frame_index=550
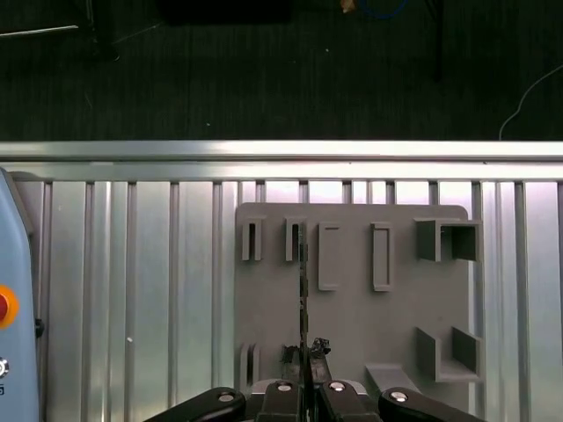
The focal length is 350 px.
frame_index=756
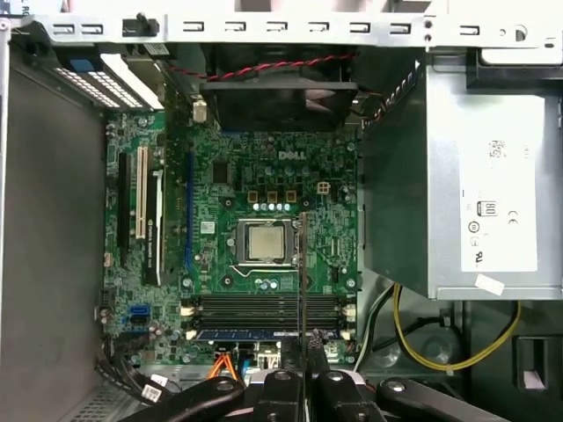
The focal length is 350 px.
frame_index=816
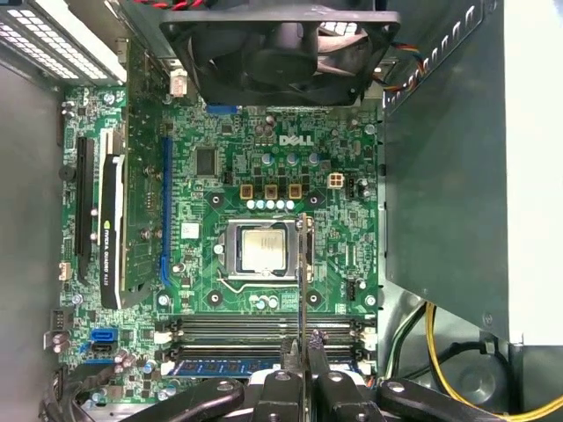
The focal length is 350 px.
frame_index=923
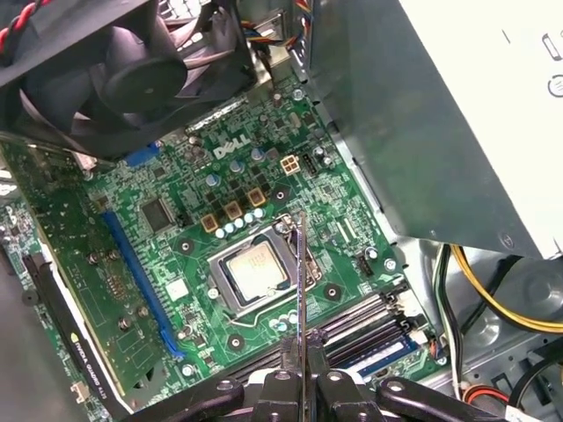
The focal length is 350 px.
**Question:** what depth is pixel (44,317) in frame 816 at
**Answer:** The camera is 25.2 cm from pixel (44,317) in frame 816.

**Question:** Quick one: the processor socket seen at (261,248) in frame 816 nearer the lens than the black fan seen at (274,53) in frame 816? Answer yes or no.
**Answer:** No

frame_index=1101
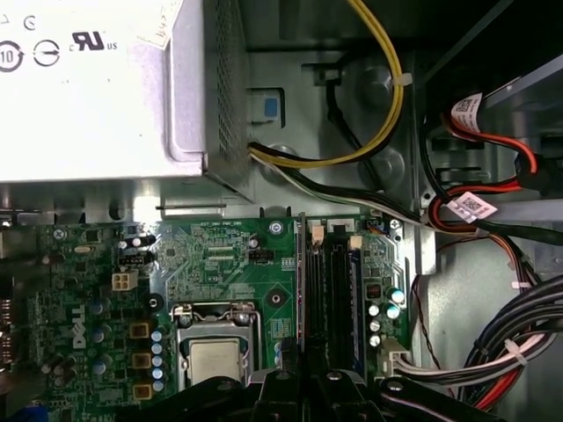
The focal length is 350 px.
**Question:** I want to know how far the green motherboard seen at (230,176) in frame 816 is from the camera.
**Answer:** Maybe 26.6 cm.

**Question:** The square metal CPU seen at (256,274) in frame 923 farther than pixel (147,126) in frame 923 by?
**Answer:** Looks like 5.1 cm.

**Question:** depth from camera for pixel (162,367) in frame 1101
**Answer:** I'd say 20.8 cm.

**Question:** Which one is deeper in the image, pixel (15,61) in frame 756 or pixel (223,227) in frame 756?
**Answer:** Pixel (223,227) in frame 756 is farther.

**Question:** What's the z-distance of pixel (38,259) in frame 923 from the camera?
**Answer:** 24.3 cm.

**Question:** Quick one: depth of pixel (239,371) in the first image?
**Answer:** 28.5 cm.

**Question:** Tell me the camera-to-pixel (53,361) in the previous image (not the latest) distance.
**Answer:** Pixel (53,361) in the previous image (not the latest) sits about 24.4 cm away.

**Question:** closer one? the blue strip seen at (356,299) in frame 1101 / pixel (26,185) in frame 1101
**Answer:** Pixel (26,185) in frame 1101 is nearer the lens.

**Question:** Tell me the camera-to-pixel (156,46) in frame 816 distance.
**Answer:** Looks like 21.4 cm.

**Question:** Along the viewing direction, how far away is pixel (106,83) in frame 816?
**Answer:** I'd say 26.7 cm.

